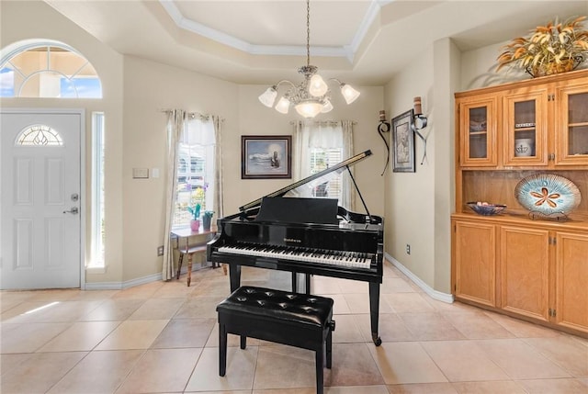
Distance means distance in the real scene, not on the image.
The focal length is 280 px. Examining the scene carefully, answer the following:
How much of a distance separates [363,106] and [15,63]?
188 inches

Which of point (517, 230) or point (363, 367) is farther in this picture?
point (517, 230)

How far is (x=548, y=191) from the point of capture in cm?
262

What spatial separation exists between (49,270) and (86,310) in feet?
3.47

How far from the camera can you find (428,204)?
3.30 m

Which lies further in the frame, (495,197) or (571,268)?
(495,197)

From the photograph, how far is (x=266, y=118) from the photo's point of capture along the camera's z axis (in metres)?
4.59

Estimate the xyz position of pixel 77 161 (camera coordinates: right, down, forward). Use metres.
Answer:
(-2.66, -0.44, 3.42)

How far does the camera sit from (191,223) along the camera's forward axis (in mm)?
3951

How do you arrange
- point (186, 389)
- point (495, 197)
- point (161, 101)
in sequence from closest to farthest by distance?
1. point (186, 389)
2. point (495, 197)
3. point (161, 101)

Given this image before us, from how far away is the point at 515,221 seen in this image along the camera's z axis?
266 centimetres

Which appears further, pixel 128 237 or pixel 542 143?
pixel 128 237

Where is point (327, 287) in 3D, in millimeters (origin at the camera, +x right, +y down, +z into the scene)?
(432, 1159, 3578)

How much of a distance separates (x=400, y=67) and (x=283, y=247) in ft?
10.2

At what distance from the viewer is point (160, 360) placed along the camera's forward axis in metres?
2.14

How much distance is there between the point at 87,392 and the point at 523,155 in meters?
4.09

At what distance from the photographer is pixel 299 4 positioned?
2904 millimetres

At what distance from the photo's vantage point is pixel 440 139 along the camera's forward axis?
10.2 ft

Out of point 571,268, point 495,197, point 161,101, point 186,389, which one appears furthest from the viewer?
point 161,101

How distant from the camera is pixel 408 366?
81.3 inches

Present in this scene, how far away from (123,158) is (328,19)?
2.98 meters

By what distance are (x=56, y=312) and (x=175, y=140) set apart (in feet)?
7.72

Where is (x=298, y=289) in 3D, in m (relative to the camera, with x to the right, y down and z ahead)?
(0.05, 1.06, 3.19)
